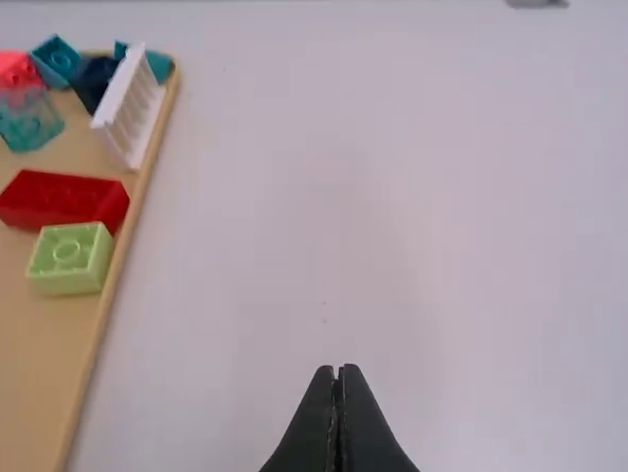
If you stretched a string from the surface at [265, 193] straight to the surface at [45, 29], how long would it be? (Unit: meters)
roughly 0.31 meters
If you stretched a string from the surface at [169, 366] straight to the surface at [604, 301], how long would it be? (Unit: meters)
roughly 0.23 meters
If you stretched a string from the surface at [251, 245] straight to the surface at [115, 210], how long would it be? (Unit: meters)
roughly 0.08 meters
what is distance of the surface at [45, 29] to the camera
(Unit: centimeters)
roughly 40 centimeters
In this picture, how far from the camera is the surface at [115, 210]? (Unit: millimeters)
roughly 246 millimeters
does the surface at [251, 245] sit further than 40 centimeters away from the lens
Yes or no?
no
